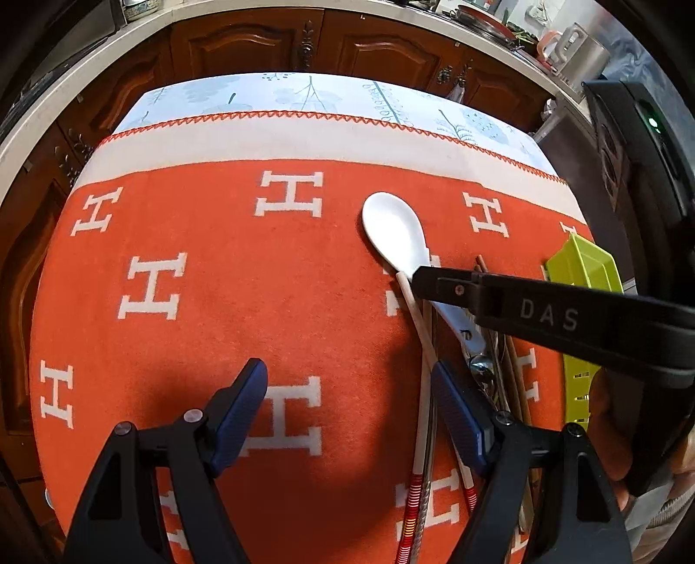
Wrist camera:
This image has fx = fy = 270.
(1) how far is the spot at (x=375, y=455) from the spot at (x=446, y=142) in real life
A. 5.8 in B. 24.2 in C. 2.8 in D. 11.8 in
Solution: D
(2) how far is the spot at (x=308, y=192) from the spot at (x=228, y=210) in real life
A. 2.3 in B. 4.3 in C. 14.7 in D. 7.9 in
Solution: A
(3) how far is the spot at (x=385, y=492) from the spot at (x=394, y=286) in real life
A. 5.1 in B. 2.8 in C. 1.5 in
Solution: A
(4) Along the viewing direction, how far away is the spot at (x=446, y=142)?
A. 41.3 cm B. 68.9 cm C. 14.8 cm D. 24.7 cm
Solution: D
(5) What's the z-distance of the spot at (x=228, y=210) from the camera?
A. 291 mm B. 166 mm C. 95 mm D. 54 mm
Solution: B
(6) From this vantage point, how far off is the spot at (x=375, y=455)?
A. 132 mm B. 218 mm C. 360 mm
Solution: A
